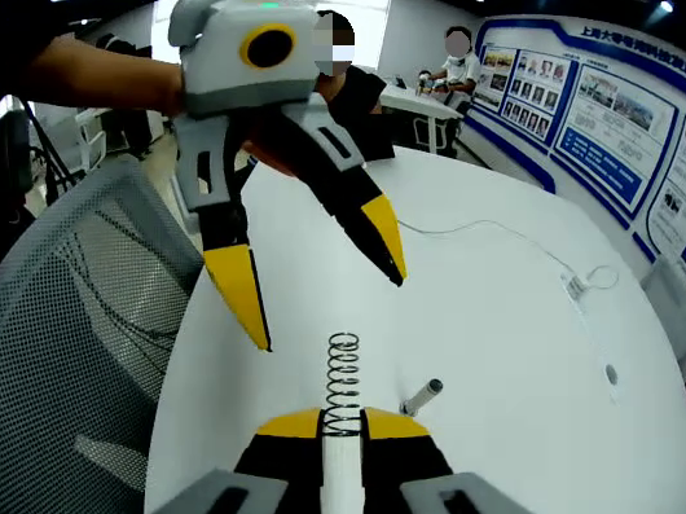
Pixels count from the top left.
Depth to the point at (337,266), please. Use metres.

Around 0.327 m

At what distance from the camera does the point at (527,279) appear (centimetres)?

Around 37.1 cm

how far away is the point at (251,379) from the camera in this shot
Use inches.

Around 8.1 in

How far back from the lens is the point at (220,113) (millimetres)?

Around 126 mm

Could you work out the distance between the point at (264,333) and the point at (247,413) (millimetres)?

Around 126 mm

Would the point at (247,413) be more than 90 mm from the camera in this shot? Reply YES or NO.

YES

